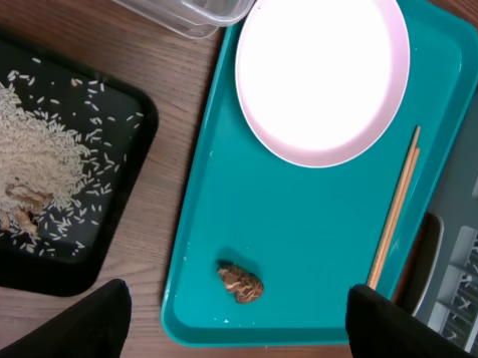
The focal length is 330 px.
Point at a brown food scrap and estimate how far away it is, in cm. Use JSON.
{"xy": [242, 284], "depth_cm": 34.0}
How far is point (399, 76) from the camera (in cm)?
34.3
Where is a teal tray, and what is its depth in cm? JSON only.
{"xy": [284, 219], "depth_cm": 36.6}
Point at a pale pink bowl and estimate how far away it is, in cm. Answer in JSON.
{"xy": [322, 68], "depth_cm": 32.5}
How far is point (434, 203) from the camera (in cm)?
43.0
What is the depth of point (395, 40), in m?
0.331
